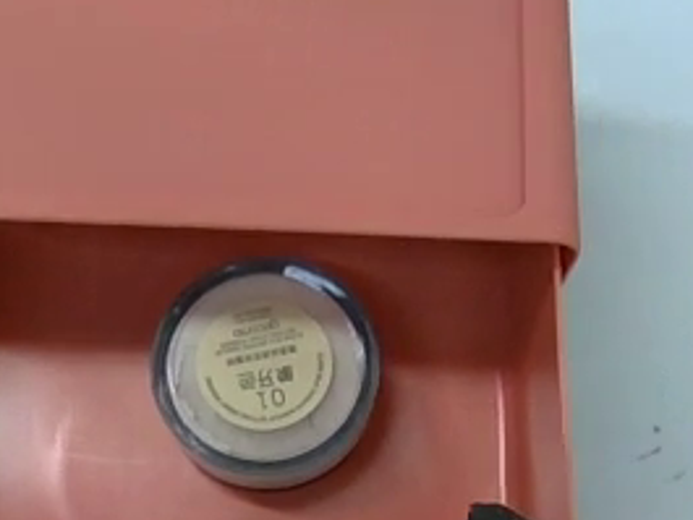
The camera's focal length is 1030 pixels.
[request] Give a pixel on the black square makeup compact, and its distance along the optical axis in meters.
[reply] Not visible.
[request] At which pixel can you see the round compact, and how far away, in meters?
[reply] (265, 372), 0.276 metres
